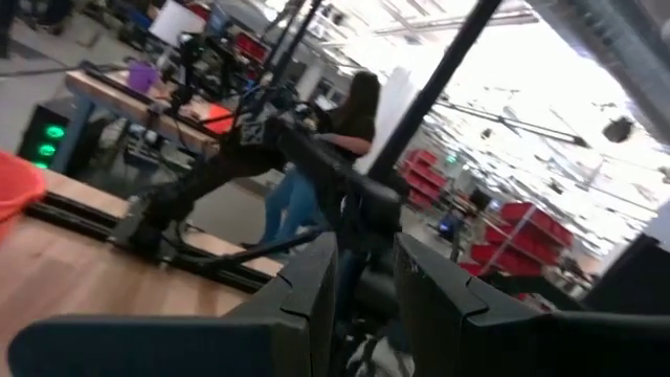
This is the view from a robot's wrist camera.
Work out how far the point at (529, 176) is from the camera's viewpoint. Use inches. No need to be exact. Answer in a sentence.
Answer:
The distance between the lens and the point at (529, 176) is 186 in.
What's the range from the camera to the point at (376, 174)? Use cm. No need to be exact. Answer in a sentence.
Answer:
Measured from the camera, the point at (376, 174) is 75 cm away.
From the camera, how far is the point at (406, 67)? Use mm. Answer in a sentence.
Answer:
Looking through the camera, the point at (406, 67) is about 5199 mm away.
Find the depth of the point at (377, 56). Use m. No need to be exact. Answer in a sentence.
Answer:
Measured from the camera, the point at (377, 56) is 5.34 m away.
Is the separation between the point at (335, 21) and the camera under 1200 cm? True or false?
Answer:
True.
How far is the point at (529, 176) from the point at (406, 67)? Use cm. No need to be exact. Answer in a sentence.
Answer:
As the crow flies, the point at (529, 176) to the point at (406, 67) is 239 cm.
